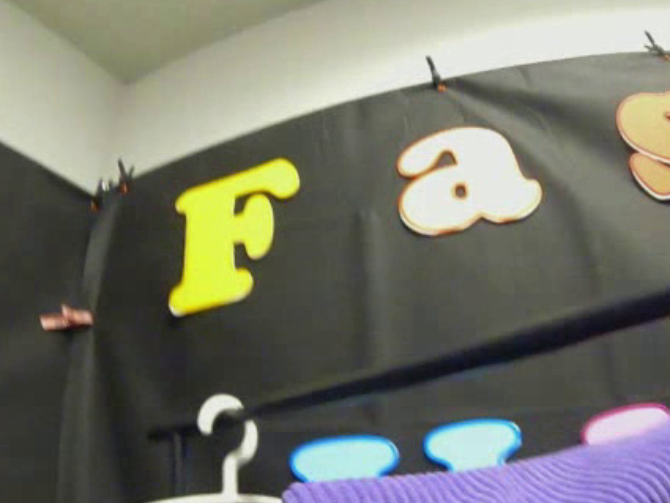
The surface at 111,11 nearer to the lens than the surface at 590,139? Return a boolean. false
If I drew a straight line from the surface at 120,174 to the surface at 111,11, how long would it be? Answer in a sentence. Measured point to point, the surface at 120,174 and the surface at 111,11 are 88.7 cm apart.
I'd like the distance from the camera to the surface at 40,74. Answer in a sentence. The camera is separated from the surface at 40,74 by 145.2 cm.
